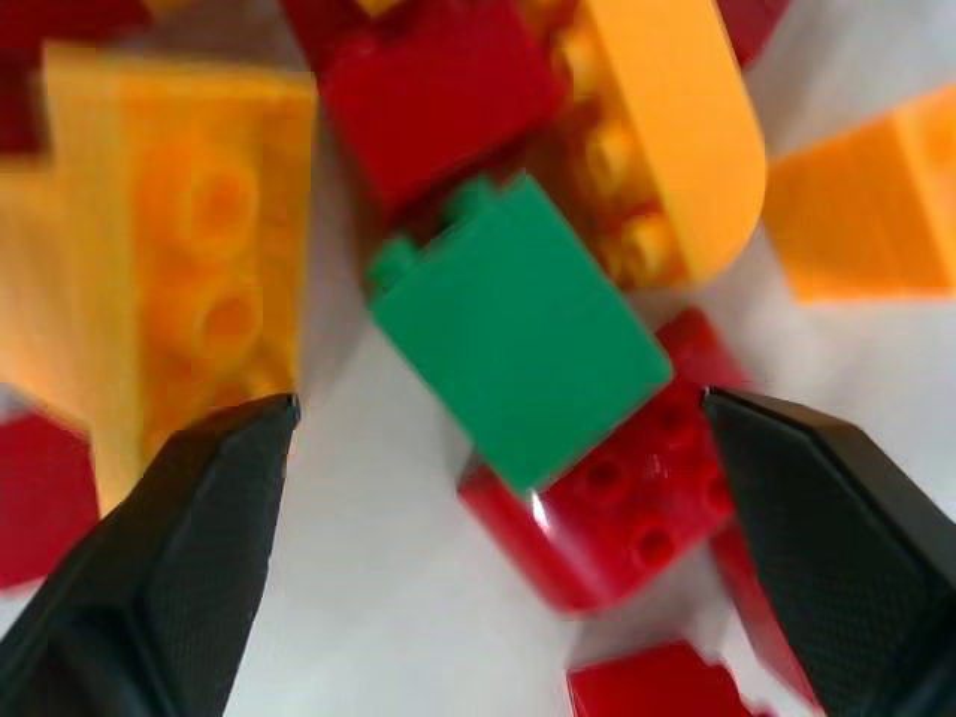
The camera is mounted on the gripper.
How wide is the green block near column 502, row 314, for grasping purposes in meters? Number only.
0.030
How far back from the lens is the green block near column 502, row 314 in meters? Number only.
0.085
